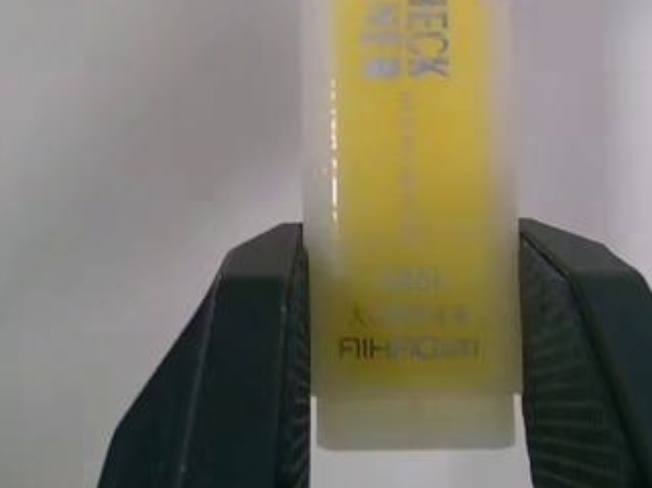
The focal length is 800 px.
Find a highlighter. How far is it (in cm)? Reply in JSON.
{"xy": [405, 70], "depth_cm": 9.0}
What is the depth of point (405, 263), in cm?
8.8
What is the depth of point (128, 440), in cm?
6.4
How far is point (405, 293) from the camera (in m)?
0.088
